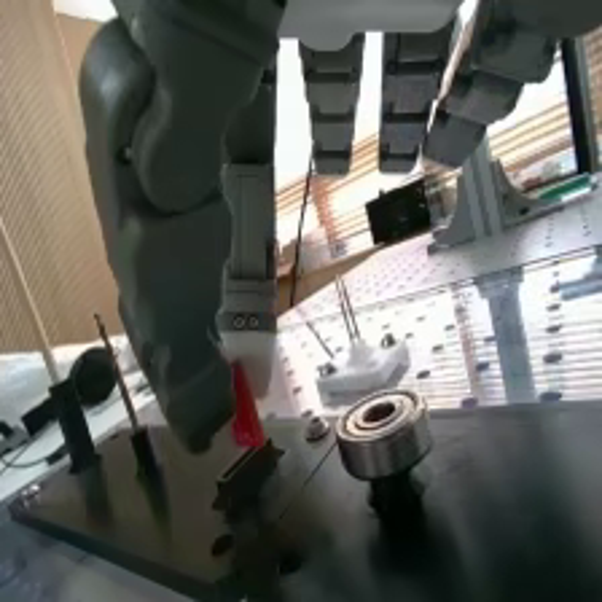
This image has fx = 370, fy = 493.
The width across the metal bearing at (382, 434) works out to 0.9 inches.
